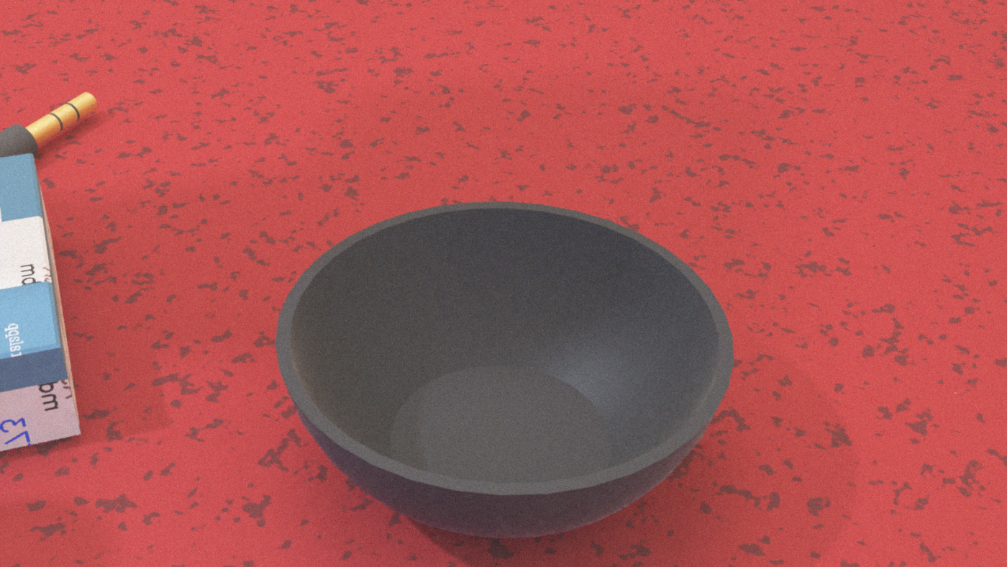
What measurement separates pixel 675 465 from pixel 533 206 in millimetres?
85

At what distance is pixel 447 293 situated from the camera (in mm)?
316

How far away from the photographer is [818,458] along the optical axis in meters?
0.300

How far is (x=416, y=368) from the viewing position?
0.310m

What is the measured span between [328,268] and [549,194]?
0.111m

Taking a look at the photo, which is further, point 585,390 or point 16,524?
point 585,390

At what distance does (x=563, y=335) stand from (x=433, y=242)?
0.040 metres

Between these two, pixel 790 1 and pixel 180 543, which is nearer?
pixel 180 543

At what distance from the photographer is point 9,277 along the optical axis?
299mm

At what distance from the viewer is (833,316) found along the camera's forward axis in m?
0.343

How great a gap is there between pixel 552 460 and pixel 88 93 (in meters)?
0.212

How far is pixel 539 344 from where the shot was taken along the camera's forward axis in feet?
1.039

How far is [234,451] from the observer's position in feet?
0.968

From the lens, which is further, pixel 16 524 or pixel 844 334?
pixel 844 334

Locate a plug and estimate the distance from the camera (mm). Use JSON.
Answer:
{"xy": [44, 126], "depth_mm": 392}

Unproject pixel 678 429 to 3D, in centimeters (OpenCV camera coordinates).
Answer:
(3.8, 3.2, 27.7)

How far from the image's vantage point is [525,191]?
38.7 centimetres

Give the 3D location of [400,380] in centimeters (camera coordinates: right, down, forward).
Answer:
(-2.5, 2.4, 30.6)
